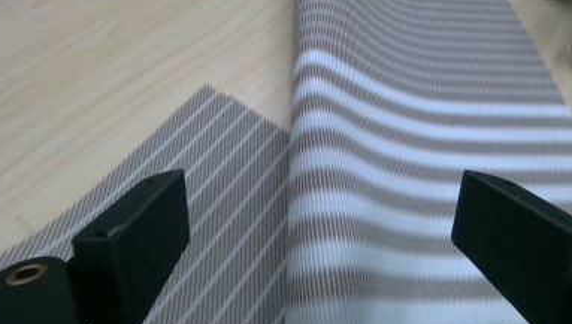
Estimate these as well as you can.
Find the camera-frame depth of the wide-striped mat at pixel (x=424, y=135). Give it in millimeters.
225 millimeters

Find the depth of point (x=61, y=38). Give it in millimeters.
250 millimeters

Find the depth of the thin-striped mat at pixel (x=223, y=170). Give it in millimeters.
201 millimeters

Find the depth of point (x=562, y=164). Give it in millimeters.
218 millimeters

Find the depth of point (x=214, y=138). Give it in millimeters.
213 millimeters

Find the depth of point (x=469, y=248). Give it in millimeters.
93 millimeters

